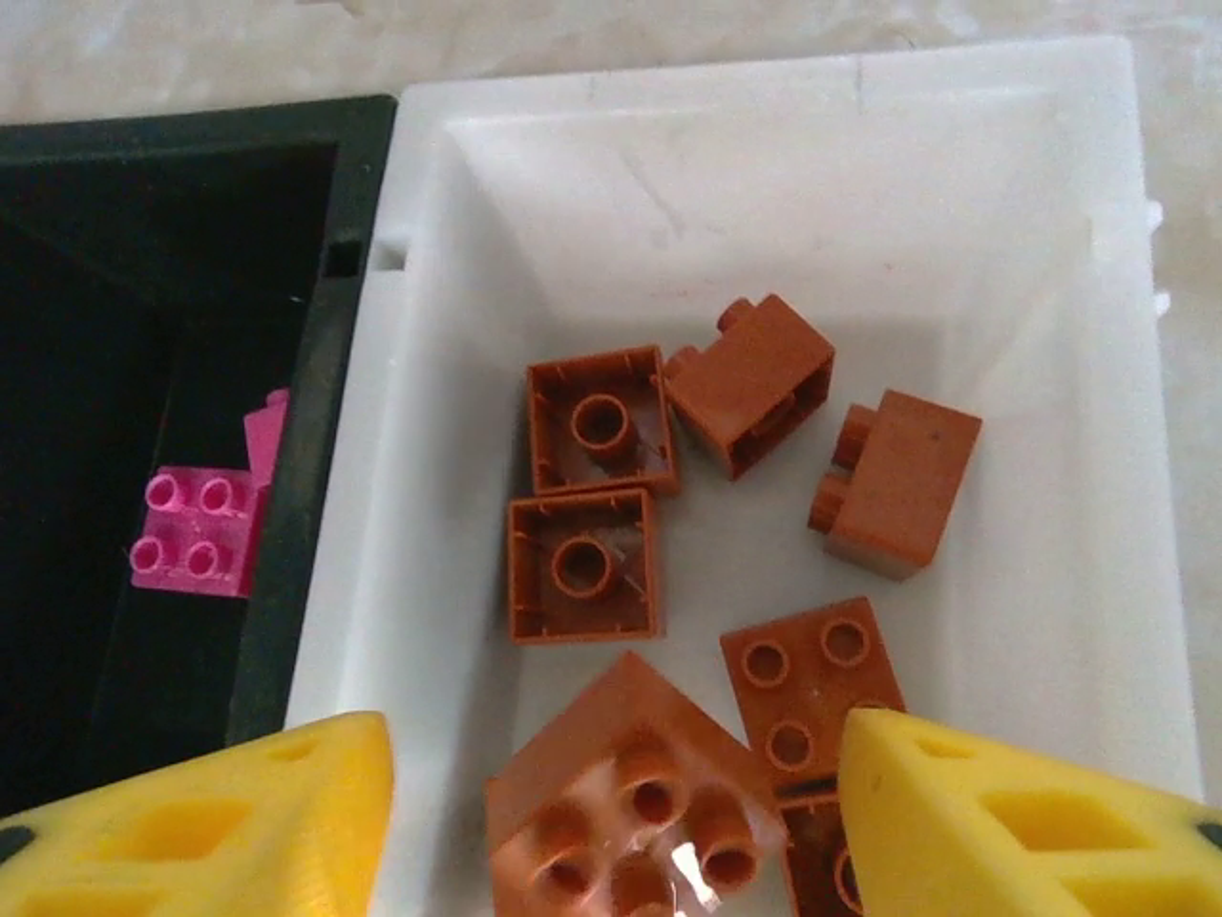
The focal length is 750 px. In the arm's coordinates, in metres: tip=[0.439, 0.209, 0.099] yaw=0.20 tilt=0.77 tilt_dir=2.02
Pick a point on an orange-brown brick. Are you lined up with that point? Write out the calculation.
Orange-brown brick: at (808, 667)
Going straight down, the gripper lands at: (698, 723)
Gap right in the picture ≈ 0.025 m
Gap up in the picture ≈ 0.011 m
Picture right, in the arm's axes = (cos(yaw), sin(yaw)) = (cos(0.20), sin(0.20)) = (0.980, 0.199)
Picture up, in the arm's axes = (-sin(yaw), cos(yaw)) = (-0.199, 0.980)
Move = gap right × picture right + gap up × picture up = 0.025 × (0.980, 0.199) + 0.011 × (-0.199, 0.980) = (0.022, 0.016) m
Goal = tip + move = (0.439, 0.209) + (0.022, 0.016) = (0.461, 0.225) m
Distance to move = √(0.022² + 0.016²) = 0.027 m
Lined up (within 0.02 m)? 0.027 ≥ 0.02, so no
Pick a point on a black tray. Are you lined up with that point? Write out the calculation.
Black tray: at (184, 253)
Going straight down, the gripper lands at: (698, 723)
Gap right in the picture ≈ -0.116 m
Gap up in the picture ≈ 0.111 m
Picture right, in the arm's axes = (cos(yaw), sin(yaw)) = (cos(0.20), sin(0.20)) = (0.980, 0.199)
Picture up, in the arm's axes = (-sin(yaw), cos(yaw)) = (-0.199, 0.980)
Move = gap right × picture right + gap up × picture up = -0.116 × (0.980, 0.199) + 0.111 × (-0.199, 0.980) = (-0.136, 0.086) m
Goal = tip + move = (0.439, 0.209) + (-0.136, 0.086) = (0.303, 0.295) m
Distance to move = √((-0.136)² + 0.086²) = 0.161 m
Lined up (within 0.02 m)? 0.161 ≥ 0.02, so no
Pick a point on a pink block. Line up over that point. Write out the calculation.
Pink block: at (197, 545)
Going straight down, the gripper lands at: (698, 723)
Gap right in the picture ≈ -0.117 m
Gap up in the picture ≈ 0.042 m
Picture right, in the arm's axes = (cos(yaw), sin(yaw)) = (cos(0.20), sin(0.20)) = (0.980, 0.199)
Picture up, in the arm's axes = (-sin(yaw), cos(yaw)) = (-0.199, 0.980)
Move = gap right × picture right + gap up × picture up = -0.117 × (0.980, 0.199) + 0.042 × (-0.199, 0.980) = (-0.123, 0.018) m
Goal = tip + move = (0.439, 0.209) + (-0.123, 0.018) = (0.316, 0.227) m
Distance to move = √((-0.123)² + 0.018²) = 0.124 m
Already lined up (within 0.02 m)? 0.124 ≥ 0.02, so no
